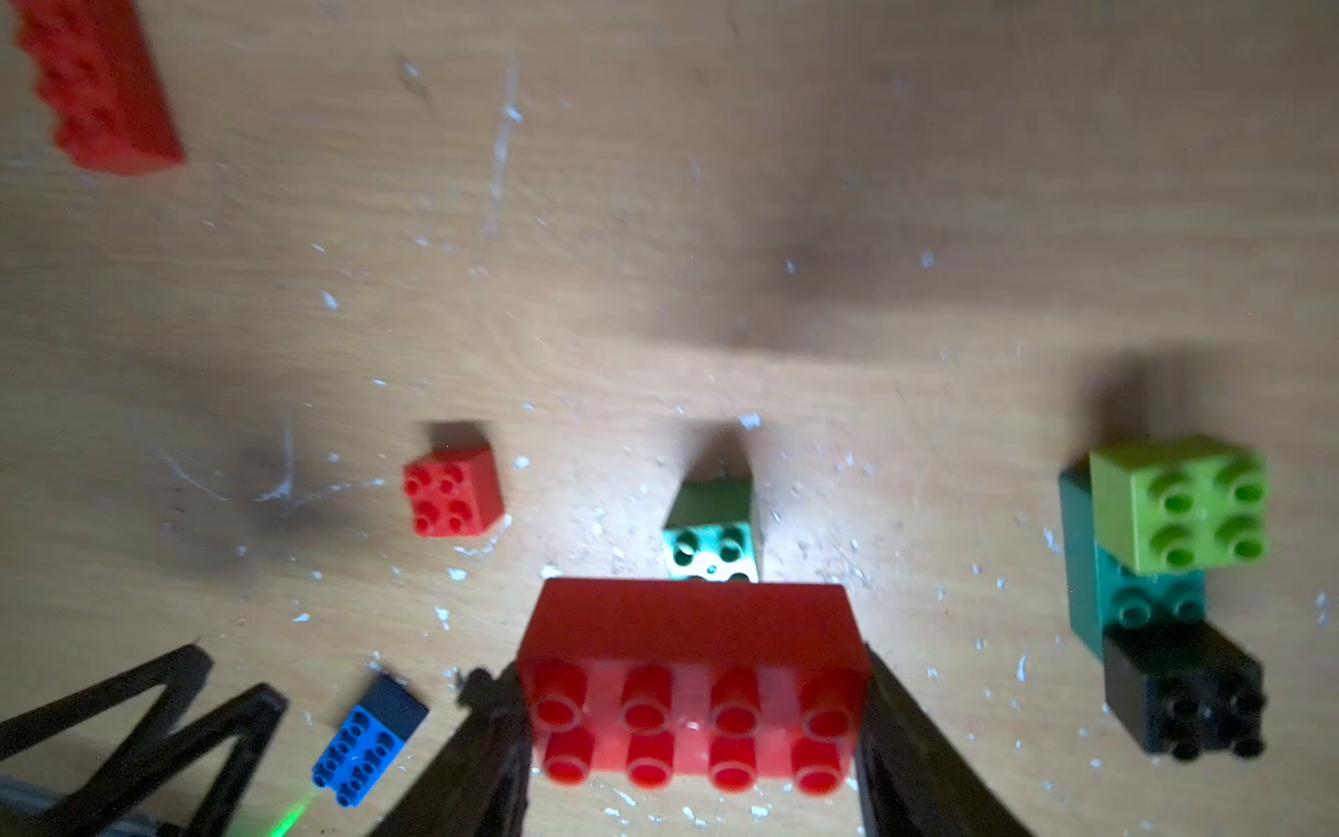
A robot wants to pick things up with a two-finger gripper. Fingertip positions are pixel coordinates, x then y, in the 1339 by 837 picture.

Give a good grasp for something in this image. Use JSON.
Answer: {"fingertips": [[382, 425], [540, 547]]}

